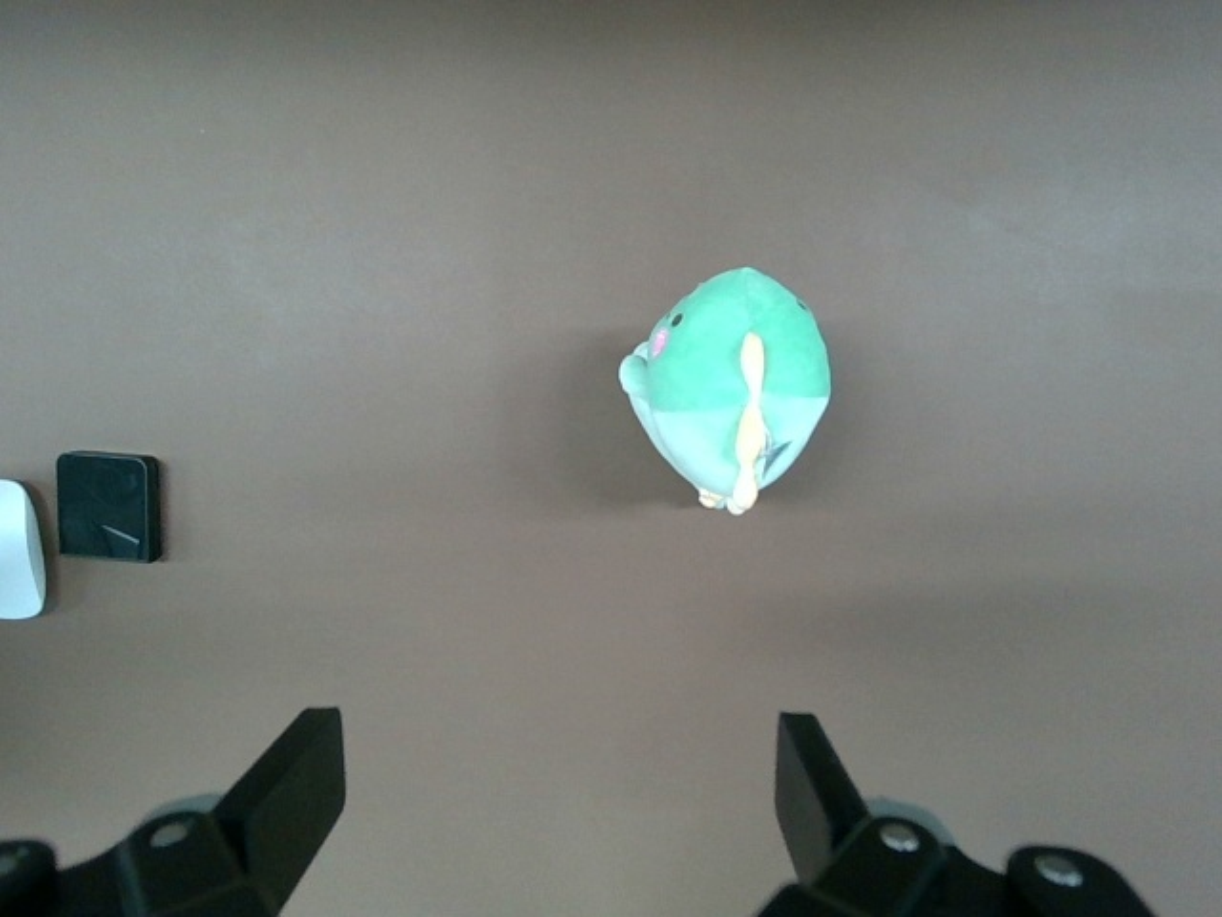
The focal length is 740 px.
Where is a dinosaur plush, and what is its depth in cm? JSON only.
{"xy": [730, 388], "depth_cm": 39.7}
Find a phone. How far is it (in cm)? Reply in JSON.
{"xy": [107, 505], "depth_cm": 57.2}
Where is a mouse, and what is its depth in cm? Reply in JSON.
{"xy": [18, 551], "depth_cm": 56.7}
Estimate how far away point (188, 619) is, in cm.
59.6
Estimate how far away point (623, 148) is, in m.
0.541
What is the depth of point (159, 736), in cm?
61.0
